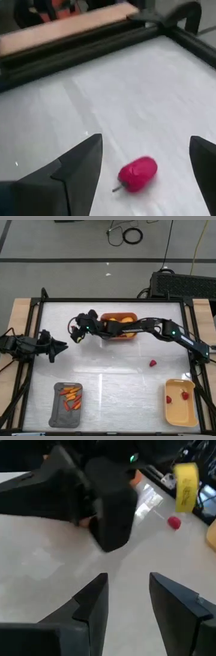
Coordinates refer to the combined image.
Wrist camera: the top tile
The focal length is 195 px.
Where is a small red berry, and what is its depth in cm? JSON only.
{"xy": [138, 174], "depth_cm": 17.5}
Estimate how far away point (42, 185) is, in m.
0.05
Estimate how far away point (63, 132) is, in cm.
23.0
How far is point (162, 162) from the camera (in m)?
0.20
